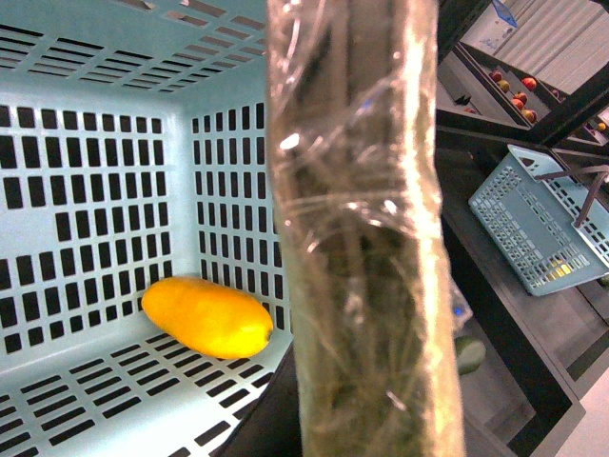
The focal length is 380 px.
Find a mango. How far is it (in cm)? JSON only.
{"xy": [206, 317], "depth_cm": 28.4}
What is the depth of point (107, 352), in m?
0.303
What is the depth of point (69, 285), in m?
0.289
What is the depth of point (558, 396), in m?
0.673
